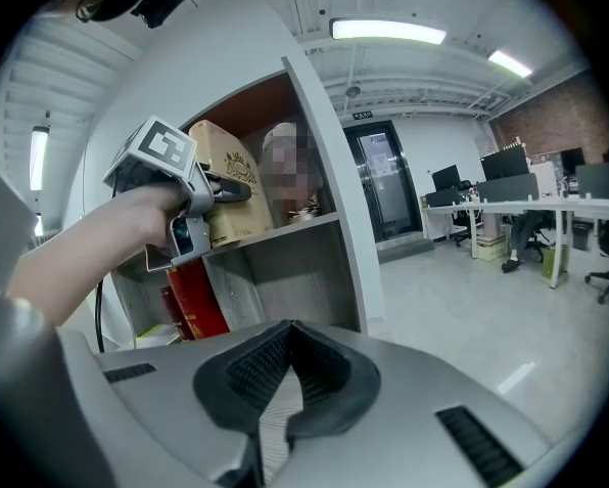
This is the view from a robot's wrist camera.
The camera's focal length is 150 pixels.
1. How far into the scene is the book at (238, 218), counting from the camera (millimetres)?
239 millimetres
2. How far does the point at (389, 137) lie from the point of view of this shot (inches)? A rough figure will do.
94 inches
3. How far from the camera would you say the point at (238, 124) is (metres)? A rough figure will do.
0.28 metres
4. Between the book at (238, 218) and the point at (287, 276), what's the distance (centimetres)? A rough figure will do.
20 centimetres
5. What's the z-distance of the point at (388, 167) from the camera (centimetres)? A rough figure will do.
248 centimetres
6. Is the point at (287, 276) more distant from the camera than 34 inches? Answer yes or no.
no
